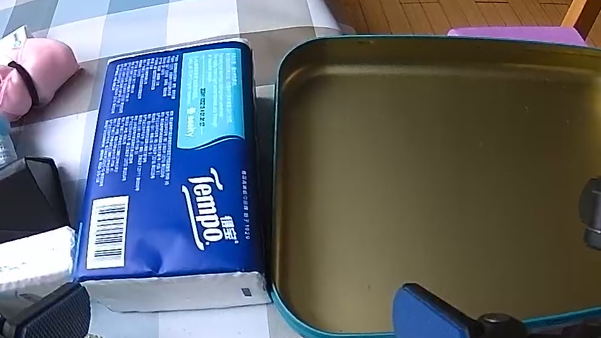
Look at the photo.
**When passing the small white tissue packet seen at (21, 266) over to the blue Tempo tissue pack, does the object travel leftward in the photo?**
No.

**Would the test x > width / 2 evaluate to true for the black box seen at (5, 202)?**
No.

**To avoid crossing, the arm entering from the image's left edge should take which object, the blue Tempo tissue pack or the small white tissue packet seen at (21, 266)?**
The small white tissue packet.

